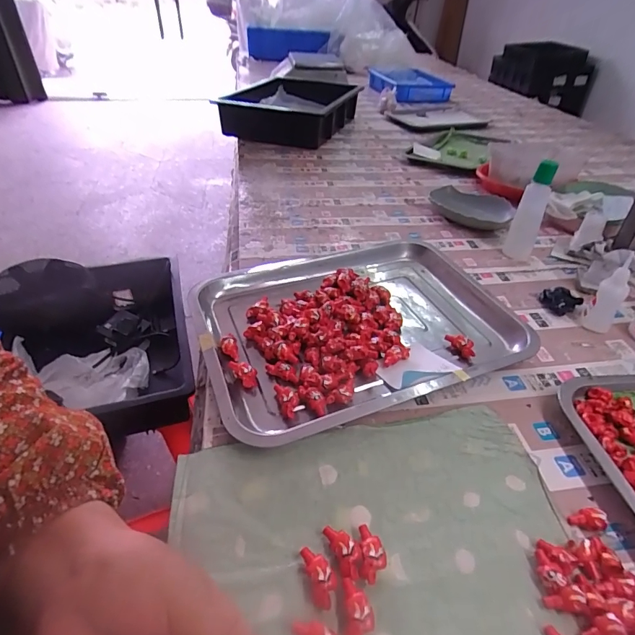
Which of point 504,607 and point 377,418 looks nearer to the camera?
point 504,607

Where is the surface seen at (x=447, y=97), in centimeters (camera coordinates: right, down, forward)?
(46.7, -79.1, 146.7)

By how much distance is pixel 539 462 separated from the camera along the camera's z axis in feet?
1.183

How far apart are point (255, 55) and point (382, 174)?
1860 mm

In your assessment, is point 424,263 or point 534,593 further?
point 424,263

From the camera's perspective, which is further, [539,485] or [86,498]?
[539,485]

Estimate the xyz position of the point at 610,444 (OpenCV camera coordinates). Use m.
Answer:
(0.254, 0.111, 0.355)

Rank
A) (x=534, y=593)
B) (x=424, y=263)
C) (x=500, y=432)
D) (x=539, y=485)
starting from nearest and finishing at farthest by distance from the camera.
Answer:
(x=534, y=593) < (x=539, y=485) < (x=500, y=432) < (x=424, y=263)

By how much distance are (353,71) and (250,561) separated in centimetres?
218.7

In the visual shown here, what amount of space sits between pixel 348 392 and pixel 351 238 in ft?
1.099

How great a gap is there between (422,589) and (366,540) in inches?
1.87

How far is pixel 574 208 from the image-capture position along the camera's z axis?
676 millimetres

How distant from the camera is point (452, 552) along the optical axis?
0.301 meters

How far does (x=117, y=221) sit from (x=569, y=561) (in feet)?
8.480

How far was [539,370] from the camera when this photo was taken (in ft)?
1.461

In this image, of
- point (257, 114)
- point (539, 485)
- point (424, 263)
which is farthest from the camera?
point (257, 114)

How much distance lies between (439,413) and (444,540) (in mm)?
116

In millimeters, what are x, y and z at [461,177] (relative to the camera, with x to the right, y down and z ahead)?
(314, -304, 892)

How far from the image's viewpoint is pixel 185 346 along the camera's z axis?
0.718m

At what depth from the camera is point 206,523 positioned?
31.0cm

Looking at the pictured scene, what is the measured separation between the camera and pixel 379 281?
1.852 feet

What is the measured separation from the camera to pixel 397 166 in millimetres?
968

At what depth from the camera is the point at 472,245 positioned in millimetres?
650
